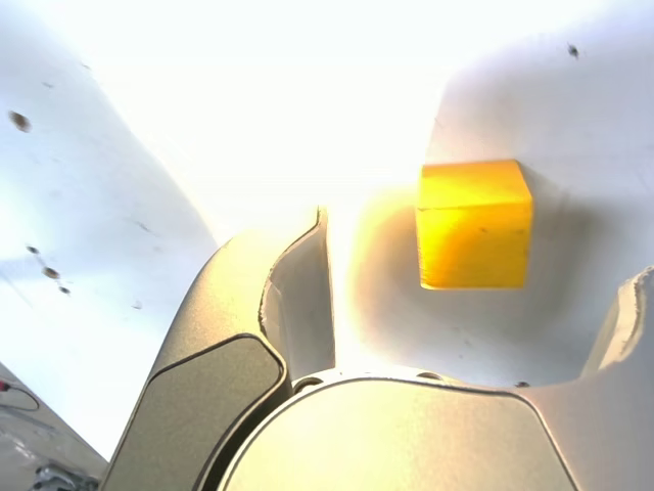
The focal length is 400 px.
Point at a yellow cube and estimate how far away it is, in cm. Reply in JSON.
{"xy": [475, 210], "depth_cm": 14.1}
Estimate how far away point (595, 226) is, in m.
0.18
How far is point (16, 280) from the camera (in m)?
0.30
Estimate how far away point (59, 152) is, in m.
0.22
